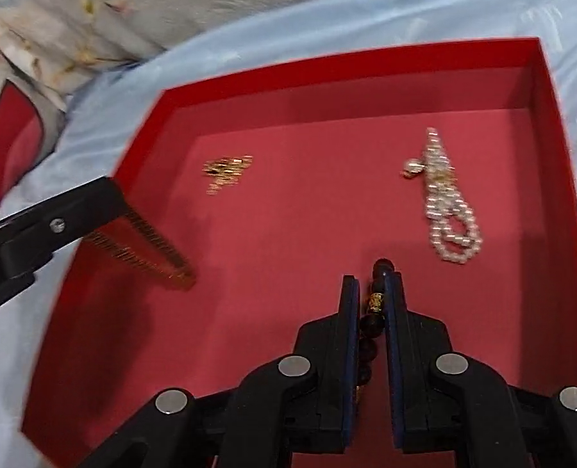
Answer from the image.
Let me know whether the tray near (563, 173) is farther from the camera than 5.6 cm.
Yes
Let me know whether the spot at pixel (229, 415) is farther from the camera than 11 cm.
No
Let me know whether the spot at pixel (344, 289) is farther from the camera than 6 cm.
Yes
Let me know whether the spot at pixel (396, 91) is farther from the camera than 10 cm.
Yes
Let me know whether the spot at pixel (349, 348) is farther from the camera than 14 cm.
No
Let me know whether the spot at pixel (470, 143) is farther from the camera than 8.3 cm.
Yes
